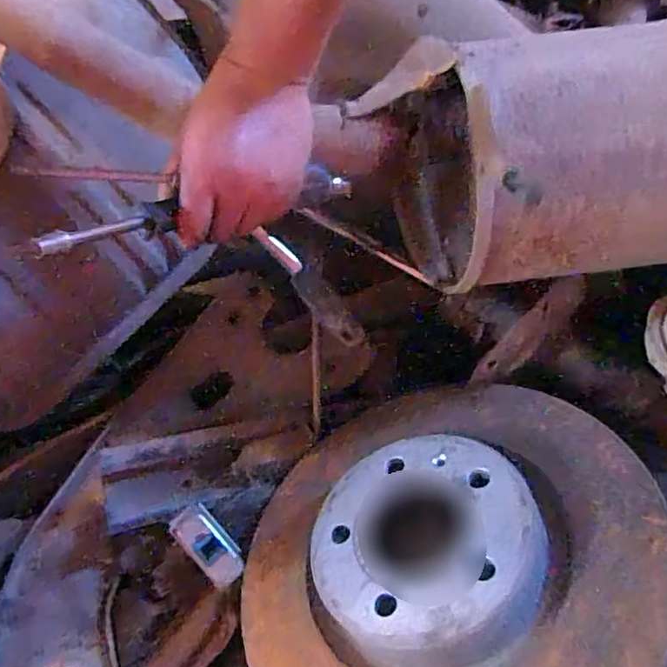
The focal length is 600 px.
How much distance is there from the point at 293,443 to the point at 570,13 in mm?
650

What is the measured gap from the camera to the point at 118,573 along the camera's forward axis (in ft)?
1.715

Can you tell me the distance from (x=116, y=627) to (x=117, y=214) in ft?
1.199

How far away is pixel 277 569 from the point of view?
0.472 m

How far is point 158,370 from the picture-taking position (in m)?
0.579

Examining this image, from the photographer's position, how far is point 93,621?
50.4 centimetres

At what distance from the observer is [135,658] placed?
50.4 centimetres

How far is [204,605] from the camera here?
20.65 inches

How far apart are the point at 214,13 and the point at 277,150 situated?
23.7 centimetres

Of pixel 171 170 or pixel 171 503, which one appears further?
pixel 171 503

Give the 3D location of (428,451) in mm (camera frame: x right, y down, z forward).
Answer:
(71, 90, 453)

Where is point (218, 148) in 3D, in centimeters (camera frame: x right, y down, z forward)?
(-7.1, -11.3, 37.2)

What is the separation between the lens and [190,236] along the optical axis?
38.9 cm

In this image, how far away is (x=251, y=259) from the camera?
1.951 feet

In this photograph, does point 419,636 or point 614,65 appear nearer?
point 419,636

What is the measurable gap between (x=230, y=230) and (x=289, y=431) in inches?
8.89

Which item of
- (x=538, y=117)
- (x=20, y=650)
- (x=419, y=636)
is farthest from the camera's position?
(x=20, y=650)

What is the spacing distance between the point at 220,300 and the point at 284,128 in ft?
0.760

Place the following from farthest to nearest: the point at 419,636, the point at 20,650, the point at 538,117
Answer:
the point at 20,650 → the point at 538,117 → the point at 419,636

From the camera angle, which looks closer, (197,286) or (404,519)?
(404,519)

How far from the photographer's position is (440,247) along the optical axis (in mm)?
521

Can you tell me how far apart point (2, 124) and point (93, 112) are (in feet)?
0.245

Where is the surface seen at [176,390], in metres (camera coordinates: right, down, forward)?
(-0.154, 0.056, 0.576)
